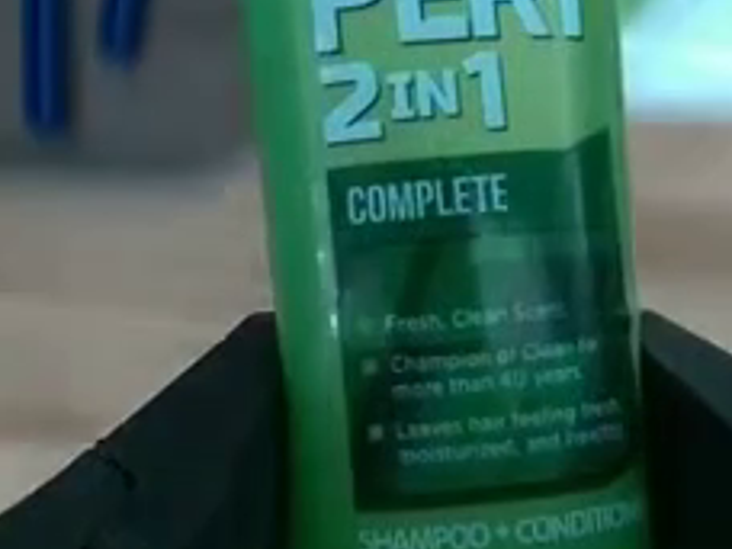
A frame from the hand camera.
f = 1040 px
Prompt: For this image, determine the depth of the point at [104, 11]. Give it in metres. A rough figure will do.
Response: 0.29 metres

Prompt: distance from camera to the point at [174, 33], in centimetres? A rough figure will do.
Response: 30 centimetres

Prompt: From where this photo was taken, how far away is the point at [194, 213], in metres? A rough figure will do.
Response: 0.30 metres

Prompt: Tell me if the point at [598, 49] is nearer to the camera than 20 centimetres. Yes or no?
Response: yes

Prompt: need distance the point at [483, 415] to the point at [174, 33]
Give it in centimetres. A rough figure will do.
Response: 24 centimetres

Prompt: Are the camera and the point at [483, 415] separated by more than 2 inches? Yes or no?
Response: yes

